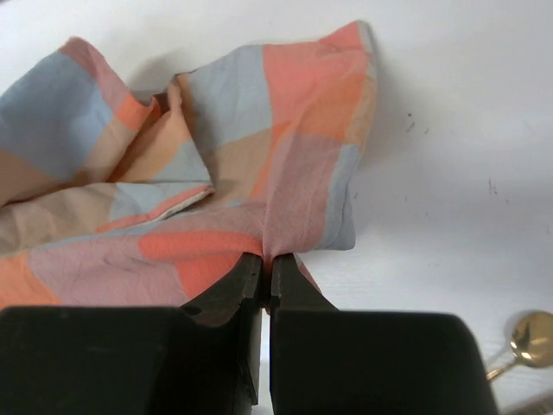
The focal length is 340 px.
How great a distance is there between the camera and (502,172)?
28.6 cm

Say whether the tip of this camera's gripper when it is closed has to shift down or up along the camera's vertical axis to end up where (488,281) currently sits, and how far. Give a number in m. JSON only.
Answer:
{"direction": "down", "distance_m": 0.048}

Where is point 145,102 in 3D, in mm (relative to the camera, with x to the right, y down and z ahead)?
(-160, -119, 390)

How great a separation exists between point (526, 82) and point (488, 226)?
4.82 inches

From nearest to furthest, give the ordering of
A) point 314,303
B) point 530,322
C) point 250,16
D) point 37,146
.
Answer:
point 314,303
point 530,322
point 37,146
point 250,16

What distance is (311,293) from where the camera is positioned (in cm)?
8.7

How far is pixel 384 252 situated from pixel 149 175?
0.839ft

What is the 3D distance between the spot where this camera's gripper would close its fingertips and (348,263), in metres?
0.203

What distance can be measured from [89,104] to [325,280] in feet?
0.958

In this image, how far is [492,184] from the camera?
289mm

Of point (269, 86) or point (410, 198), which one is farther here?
point (269, 86)

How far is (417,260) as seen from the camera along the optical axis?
0.314 m

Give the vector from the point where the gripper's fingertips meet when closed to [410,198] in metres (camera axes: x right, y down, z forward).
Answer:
(0.123, -0.025, 0.164)

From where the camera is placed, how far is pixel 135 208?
1.115 ft

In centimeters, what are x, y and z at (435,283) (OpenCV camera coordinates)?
(13.9, 7.2, 31.0)

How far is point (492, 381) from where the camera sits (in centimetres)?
29.6

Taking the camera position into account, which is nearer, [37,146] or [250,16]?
[37,146]

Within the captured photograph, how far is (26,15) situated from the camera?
48.1 centimetres

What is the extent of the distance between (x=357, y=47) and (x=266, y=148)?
0.410ft

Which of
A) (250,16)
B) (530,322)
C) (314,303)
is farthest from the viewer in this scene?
(250,16)

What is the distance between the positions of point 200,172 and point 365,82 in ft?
0.589

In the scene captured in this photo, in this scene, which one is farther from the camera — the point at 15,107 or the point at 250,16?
the point at 250,16

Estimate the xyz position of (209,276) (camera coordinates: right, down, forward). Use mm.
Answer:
(-40, 38, 181)

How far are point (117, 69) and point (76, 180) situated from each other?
0.162 metres

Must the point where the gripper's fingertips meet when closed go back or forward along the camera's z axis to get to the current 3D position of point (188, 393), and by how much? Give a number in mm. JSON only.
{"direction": "back", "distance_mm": 108}

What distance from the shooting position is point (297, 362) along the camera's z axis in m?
0.030

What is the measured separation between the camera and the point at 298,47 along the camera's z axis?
1.058 feet
